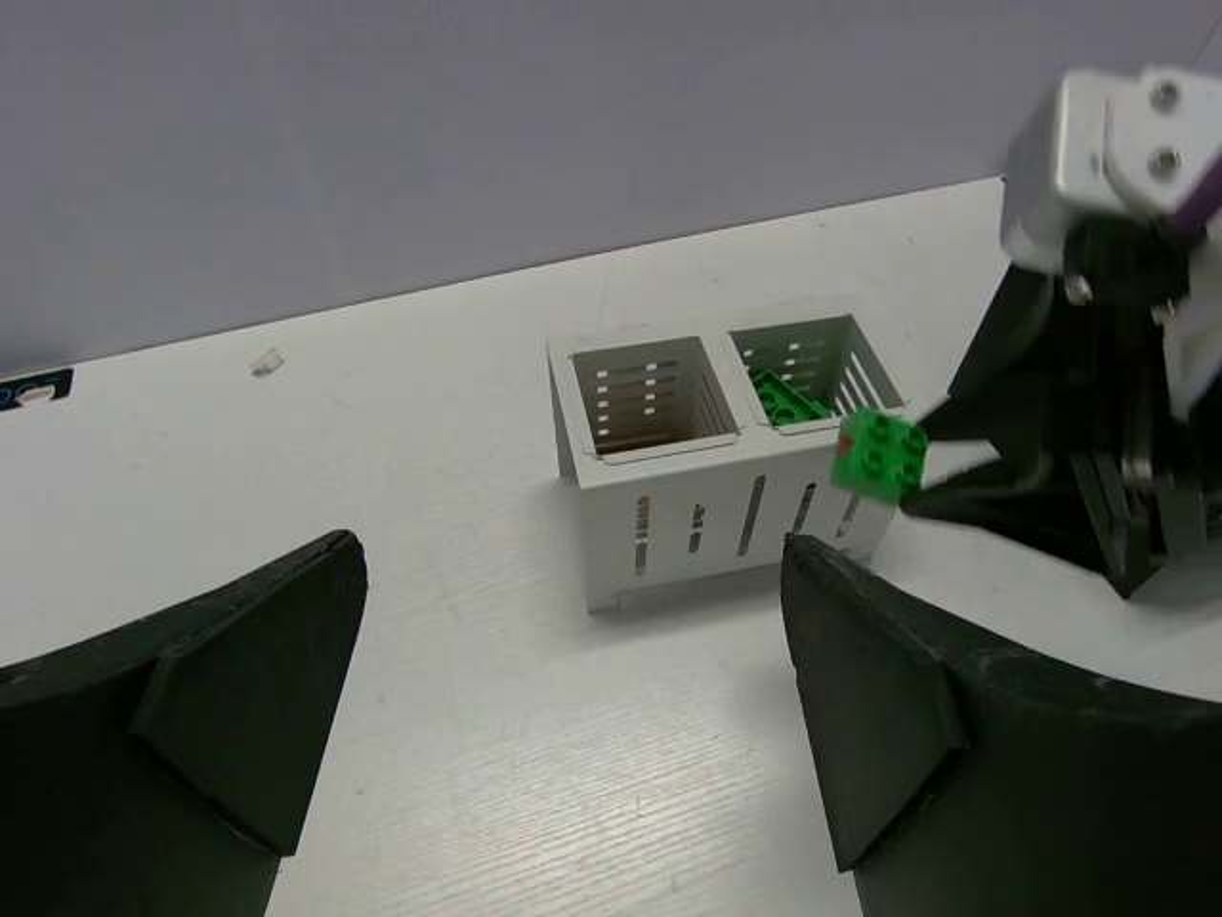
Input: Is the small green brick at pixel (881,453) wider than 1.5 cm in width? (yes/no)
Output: yes
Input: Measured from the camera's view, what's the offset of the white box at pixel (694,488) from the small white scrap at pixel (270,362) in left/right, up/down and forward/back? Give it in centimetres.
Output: 31.3 cm right, then 9.5 cm down, then 22.2 cm back
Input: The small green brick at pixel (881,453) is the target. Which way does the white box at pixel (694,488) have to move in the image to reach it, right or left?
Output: right
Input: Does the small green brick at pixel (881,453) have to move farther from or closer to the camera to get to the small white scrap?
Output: farther
